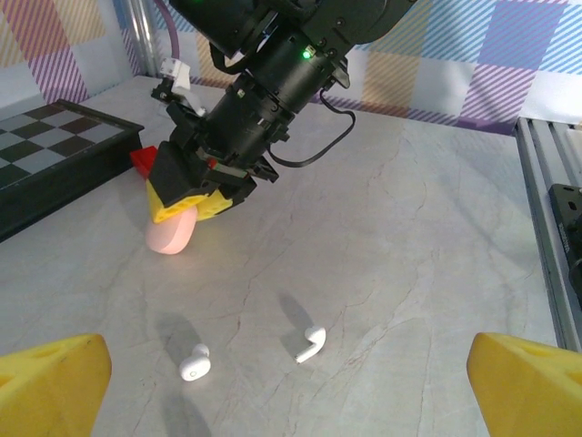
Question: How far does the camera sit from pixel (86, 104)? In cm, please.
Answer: ~61.8cm

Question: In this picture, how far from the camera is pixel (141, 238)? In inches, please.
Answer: ~14.1in

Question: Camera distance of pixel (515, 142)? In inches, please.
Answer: ~20.6in

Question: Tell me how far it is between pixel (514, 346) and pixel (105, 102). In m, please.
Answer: ~0.702m

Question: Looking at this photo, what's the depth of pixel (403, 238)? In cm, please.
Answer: ~36.3cm

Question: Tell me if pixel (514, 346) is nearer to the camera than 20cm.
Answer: yes

